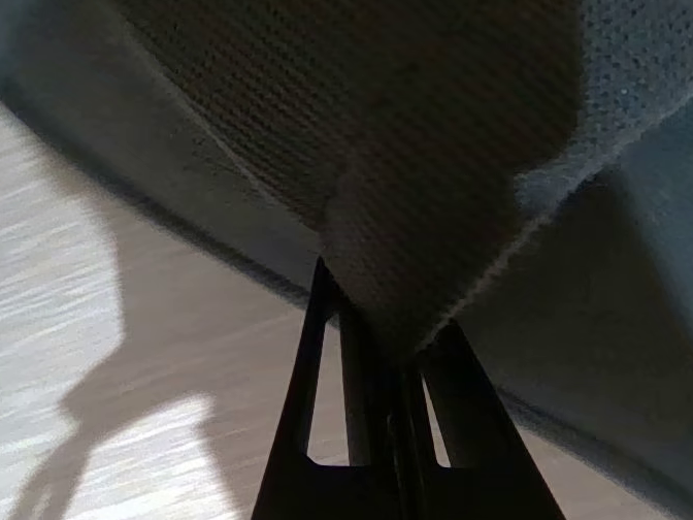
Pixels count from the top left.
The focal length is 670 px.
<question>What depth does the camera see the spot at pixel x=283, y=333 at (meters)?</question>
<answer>About 0.161m.</answer>
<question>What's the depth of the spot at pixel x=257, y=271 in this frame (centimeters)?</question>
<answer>About 15.6cm.</answer>
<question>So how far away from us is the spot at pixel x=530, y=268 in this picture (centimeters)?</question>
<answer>About 14.8cm.</answer>
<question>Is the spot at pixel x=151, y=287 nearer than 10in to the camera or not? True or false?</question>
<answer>True.</answer>
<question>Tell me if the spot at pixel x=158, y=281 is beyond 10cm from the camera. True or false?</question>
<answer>True.</answer>
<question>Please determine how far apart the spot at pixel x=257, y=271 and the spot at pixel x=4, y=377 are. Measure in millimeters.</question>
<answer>About 73mm.</answer>
